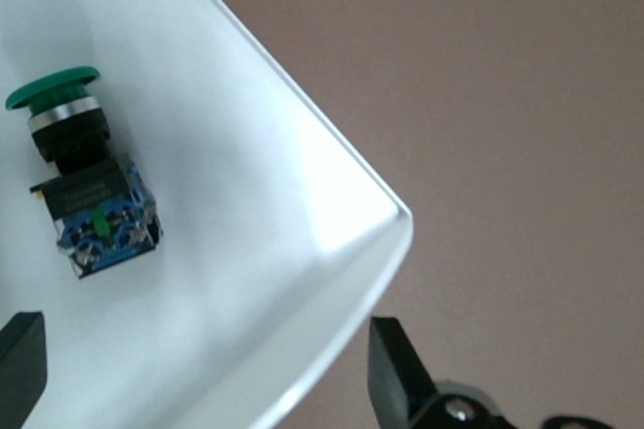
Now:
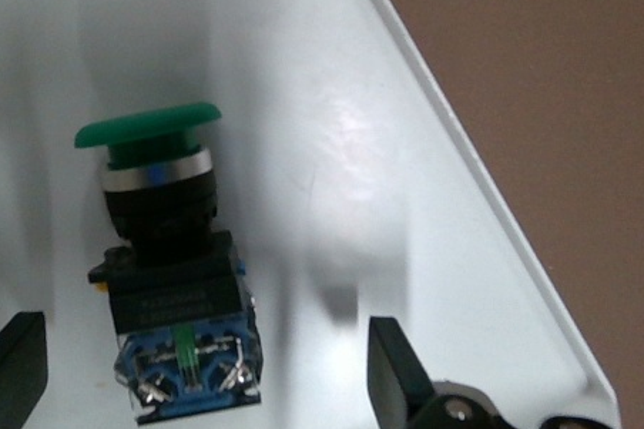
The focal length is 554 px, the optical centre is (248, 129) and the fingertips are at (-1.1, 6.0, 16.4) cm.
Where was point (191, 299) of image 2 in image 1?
[96, 189]
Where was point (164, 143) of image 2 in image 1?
[63, 95]
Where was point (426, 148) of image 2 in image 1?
[251, 72]
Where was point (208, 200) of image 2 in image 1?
[100, 125]
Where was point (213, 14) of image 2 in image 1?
[88, 10]
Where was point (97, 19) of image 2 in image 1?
[12, 28]
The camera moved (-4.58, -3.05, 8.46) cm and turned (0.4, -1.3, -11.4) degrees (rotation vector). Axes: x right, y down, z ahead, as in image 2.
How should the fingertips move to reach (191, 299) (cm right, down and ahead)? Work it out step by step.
Match in image 1: (96, 189)
Lens distortion: small
Corrected for the turn = (96, 189) rotated by (-0.4, 1.3, 11.4) degrees = (100, 163)
Shift in y = 163 − 299 = -136 px
Pixels from centre = 163 − 129 = 34 px
Depth = (focal length × move down − pixels from centre × move ahead) ÷ shift = (554 × (-3.05) − 34 × 8.46) ÷ (-136) = (-1689.7 − 287.64) ÷ (-136) = -1977.34 ÷ (-136) = 14.5 cm
Right of the camera = (x − centre x) × depth ÷ focal length = (191 − 248) × 14.5 ÷ 554 = -1.5 cm
Down from the camera = (y − centre y) × depth ÷ focal length = (299 − 129) × 14.5 ÷ 554 = 4.4 cm
Offset = (right, down, depth) − fingertips = (-1.5, 4.4, 14.5) − (-1.1, 6.0, 16.4) = (-0.4, -1.6, -1.9) cm
Between the fingers? maybe
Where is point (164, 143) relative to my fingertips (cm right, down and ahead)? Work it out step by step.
Match in image 1: (63, 95)
Lens distortion: small
Corrected for the turn = (63, 95) rotated by (-0.4, 1.3, 11.4) degrees = (87, 65)
Shift in y = 65 − 143 = -78 px
Pixels from centre = 65 − 129 = -64 px
Depth = (focal length × move down − pixels from centre × move ahead) ÷ shift = (554 × (-3.05) − (-64) × 8.46) ÷ (-78) = (-1689.7 − (-541.44)) ÷ (-78) = -1148.26 ÷ (-78) = 14.7 cm
Right of the camera = (x − centre x) × depth ÷ focal length = (164 − 248) × 14.7 ÷ 554 = -2.2 cm
Down from the camera = (y − centre y) × depth ÷ focal length = (143 − 129) × 14.7 ÷ 554 = 0.4 cm
Offset = (right, down, depth) − fingertips = (-2.2, 0.4, 14.7) − (-1.1, 6.0, 16.4) = (-1.1, -5.6, -1.7) cm
Between the fingers? no
